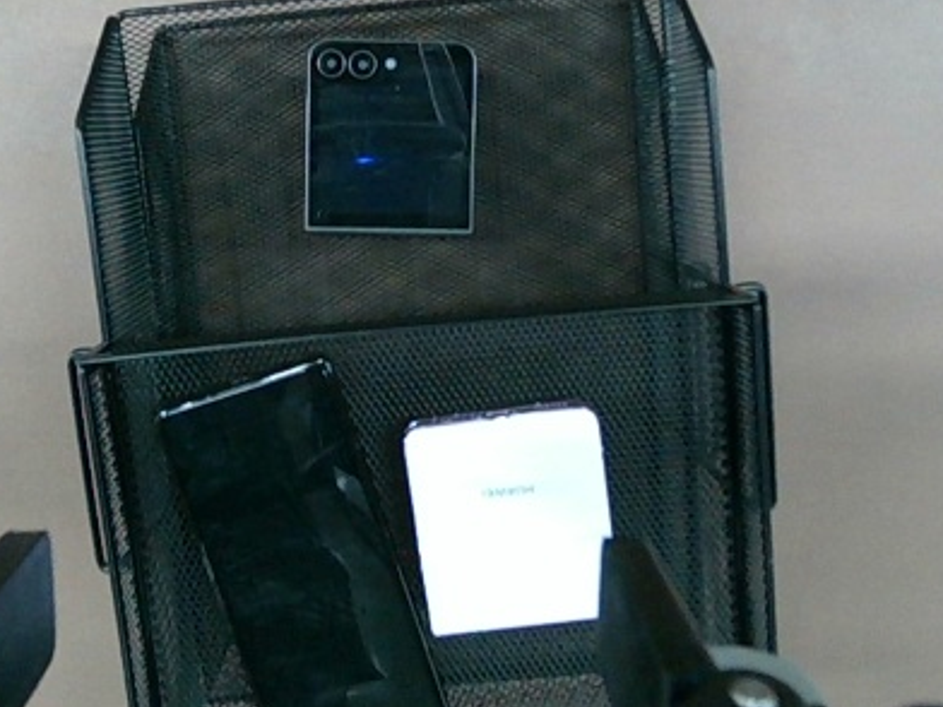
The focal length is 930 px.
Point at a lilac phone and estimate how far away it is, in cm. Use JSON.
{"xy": [508, 520], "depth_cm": 35.2}
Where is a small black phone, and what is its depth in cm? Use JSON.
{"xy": [390, 135], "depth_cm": 39.8}
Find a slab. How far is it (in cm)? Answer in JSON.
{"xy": [299, 556], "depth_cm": 35.8}
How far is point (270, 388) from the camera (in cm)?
35.4
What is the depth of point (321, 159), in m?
0.40
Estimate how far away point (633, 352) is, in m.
0.48
